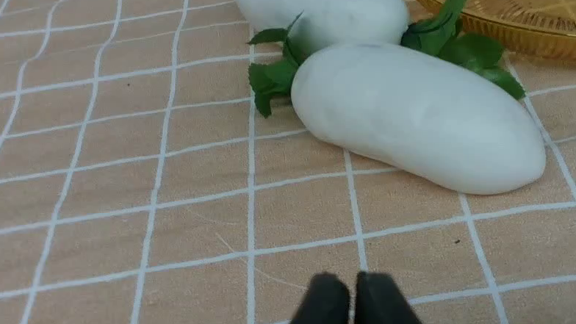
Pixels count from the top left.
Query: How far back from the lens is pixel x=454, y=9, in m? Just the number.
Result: 0.34
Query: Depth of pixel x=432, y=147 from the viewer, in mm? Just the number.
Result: 281
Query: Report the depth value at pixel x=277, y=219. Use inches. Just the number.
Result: 12
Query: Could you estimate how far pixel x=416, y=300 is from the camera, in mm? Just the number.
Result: 257
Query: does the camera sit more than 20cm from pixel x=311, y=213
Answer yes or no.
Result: yes
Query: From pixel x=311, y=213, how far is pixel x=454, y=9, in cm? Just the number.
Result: 14
